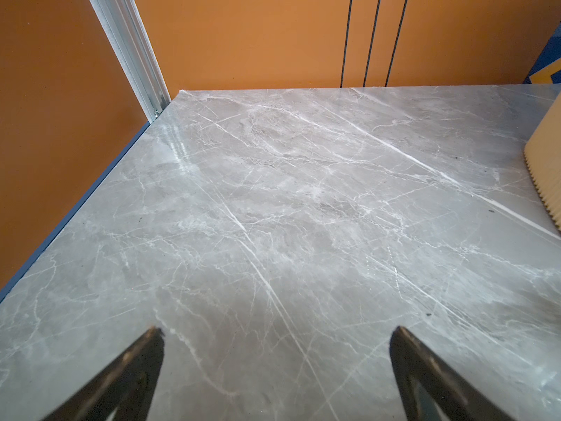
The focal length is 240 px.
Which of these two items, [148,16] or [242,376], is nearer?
[242,376]

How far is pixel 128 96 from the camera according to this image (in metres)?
0.393

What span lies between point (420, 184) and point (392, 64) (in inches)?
9.21

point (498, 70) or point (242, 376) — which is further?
point (498, 70)

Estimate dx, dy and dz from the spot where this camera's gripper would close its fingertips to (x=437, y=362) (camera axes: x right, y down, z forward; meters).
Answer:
(0.050, -0.006, -0.021)

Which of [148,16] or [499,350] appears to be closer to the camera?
[499,350]

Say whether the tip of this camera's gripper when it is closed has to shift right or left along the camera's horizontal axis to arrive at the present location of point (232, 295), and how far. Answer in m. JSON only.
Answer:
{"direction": "left", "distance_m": 0.035}

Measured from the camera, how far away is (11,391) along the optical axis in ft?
0.493

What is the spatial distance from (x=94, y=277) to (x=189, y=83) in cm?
35.3

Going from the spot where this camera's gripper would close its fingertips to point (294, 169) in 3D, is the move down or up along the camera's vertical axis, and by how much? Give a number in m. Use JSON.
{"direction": "up", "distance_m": 0.094}

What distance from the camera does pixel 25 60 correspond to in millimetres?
248

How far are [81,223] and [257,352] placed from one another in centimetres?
21.9

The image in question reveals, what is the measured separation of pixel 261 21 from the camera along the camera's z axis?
1.150ft

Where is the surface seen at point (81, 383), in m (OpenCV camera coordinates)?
(-0.128, 0.104, 0.151)

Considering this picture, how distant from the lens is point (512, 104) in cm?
32.3

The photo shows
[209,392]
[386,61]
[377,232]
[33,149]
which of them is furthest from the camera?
[386,61]

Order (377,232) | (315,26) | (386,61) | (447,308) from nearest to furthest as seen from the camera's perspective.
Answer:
(447,308) < (377,232) < (315,26) < (386,61)

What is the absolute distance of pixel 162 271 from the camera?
0.198 meters

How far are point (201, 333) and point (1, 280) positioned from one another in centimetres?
24.2

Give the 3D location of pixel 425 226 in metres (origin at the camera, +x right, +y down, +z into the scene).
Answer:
(0.127, 0.013, 0.208)

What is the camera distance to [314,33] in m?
0.354

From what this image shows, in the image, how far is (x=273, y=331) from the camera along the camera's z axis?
163 millimetres

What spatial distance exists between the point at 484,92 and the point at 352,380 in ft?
1.369

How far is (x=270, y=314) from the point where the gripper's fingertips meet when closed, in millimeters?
78

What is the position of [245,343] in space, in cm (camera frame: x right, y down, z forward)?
(-2.4, 8.3, 16.0)

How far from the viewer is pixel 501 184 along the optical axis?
0.234 meters

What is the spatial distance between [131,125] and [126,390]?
0.435 metres
